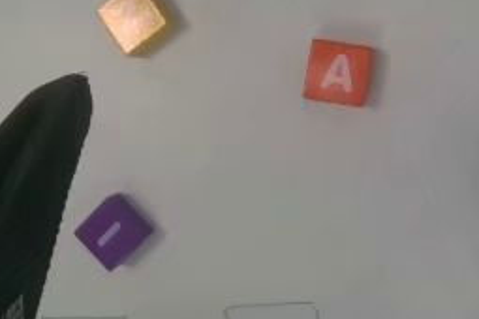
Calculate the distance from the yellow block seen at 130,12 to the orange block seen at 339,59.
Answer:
11.0 centimetres
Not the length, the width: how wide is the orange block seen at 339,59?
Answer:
3.0 centimetres
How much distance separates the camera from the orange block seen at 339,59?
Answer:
29.8 centimetres
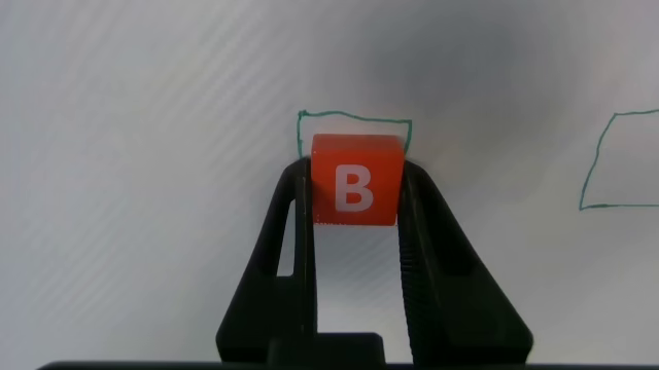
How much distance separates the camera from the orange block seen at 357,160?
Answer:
10.8 centimetres
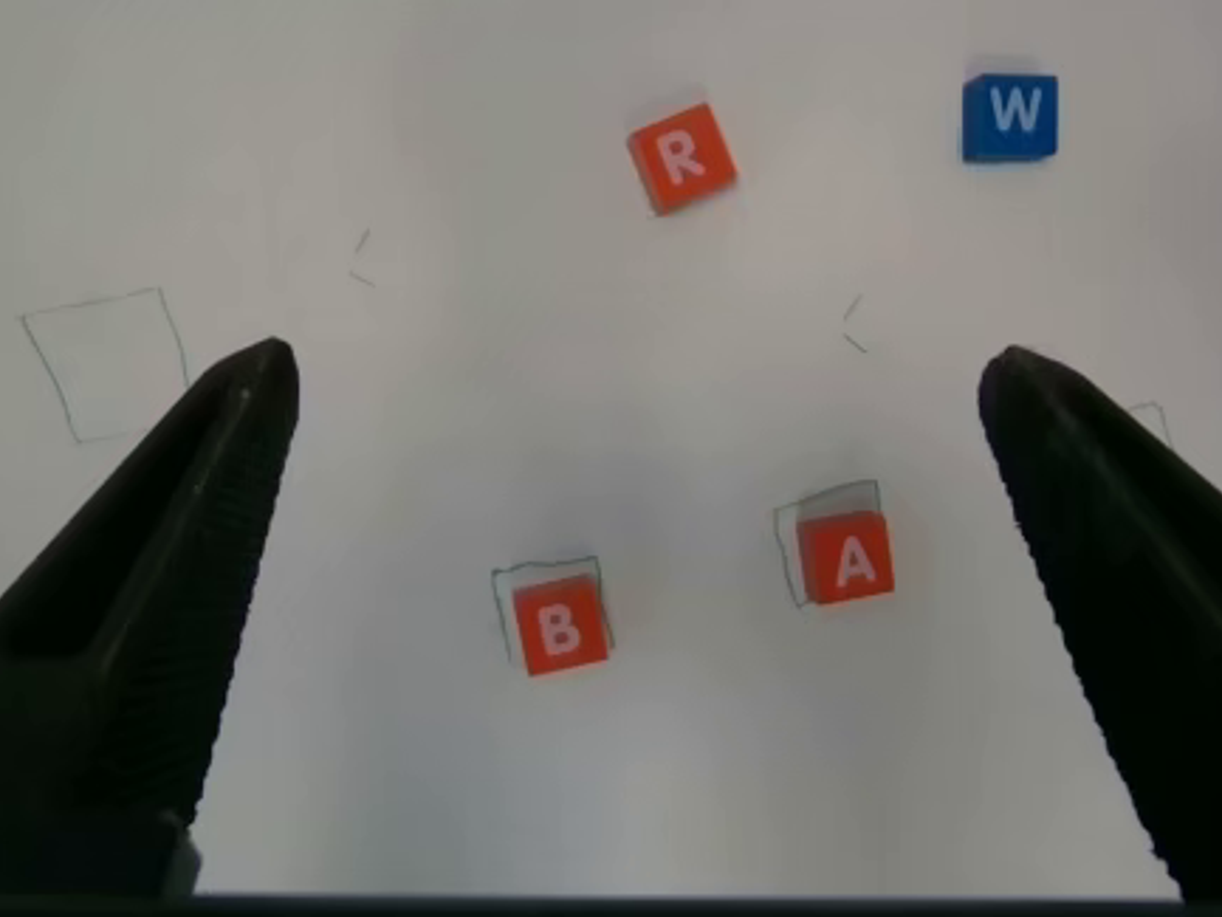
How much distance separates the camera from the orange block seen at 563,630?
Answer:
32.7 centimetres
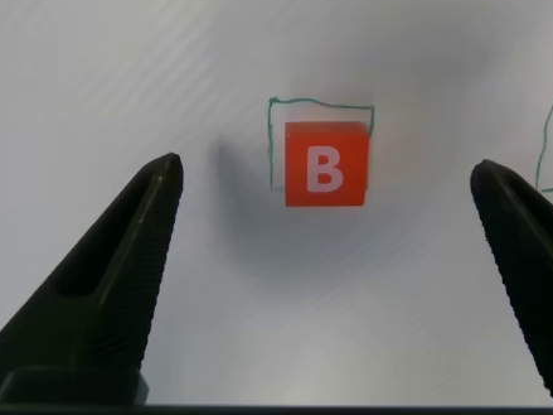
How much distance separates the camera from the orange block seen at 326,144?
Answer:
14.4 centimetres
